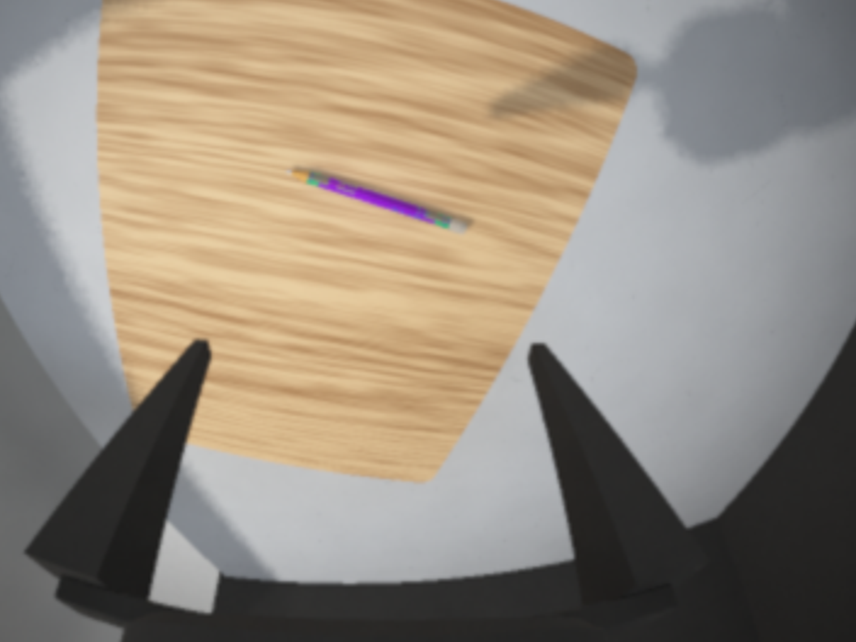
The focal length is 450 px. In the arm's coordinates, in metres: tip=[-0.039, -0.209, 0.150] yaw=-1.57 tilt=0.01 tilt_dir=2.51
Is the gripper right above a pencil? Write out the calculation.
Pencil: at (380, 200)
Where the gripper would land: (372, 182)
Offset right in the picture ≈ 0.005 m
Offset up in the picture ≈ -0.008 m
Picture right, in the arm's axes = (cos(yaw), sin(yaw)) = (cos(-1.57), sin(-1.57)) = (0.001, -1.000)
Picture up, in the arm's axes = (-sin(yaw), cos(yaw)) = (1.000, 0.001)
Move = offset right * picture right + offset up * picture up = 0.005 * (0.001, -1.000) + (-0.008) * (1.000, 0.001) = (-0.008, -0.005) m
New position = tip + move = (-0.039, -0.209) + (-0.008, -0.005) = (-0.047, -0.214) m
Length of the move = sqrt((-0.008)^2 + (-0.005)^2) = 0.009 m
Lined up (within 0.02 m)? 0.009 < 0.02, so yes
